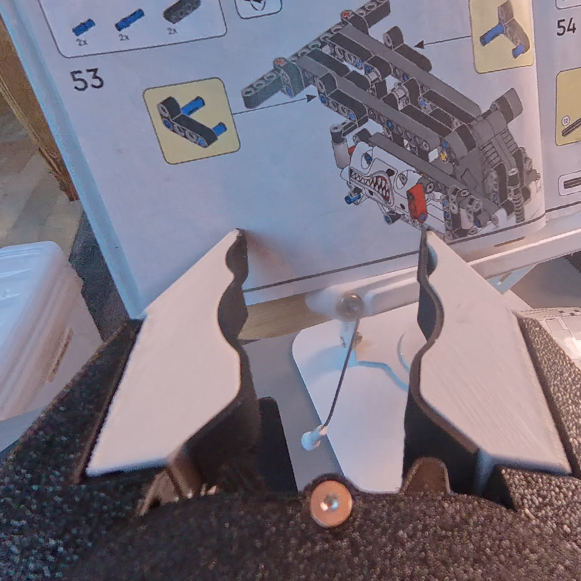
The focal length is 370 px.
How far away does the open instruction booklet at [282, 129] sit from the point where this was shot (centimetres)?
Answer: ~14.0 cm
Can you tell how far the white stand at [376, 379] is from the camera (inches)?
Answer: ~12.0 in
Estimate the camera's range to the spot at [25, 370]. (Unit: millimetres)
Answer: ~848 mm
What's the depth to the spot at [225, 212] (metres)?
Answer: ~0.147 m
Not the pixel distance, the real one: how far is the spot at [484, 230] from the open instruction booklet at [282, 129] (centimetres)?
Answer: ~10.0 cm
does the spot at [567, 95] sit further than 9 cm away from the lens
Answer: yes
